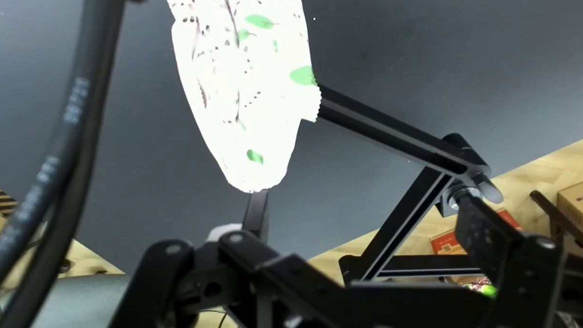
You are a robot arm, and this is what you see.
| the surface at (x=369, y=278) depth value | 17.3 inches |
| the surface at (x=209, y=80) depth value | 9.0 inches |
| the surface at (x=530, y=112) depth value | 22.1 inches |
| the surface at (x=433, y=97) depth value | 20.5 inches |
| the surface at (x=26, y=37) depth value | 15.9 inches |
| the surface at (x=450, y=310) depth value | 3.4 inches |
